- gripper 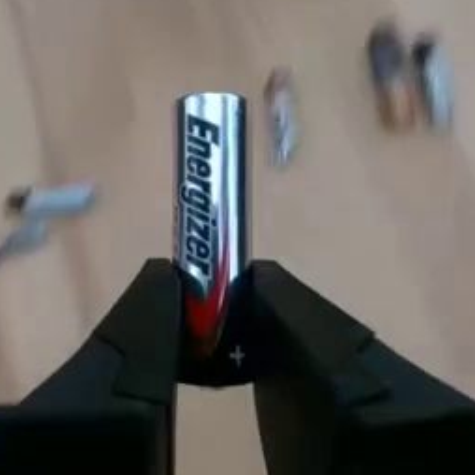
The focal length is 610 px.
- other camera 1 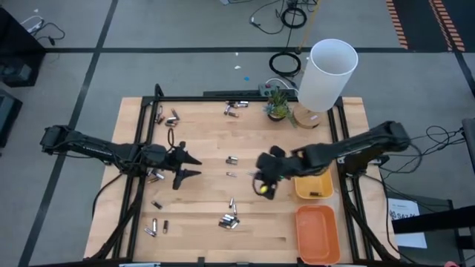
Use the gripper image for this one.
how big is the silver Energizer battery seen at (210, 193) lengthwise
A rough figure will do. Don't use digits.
five centimetres
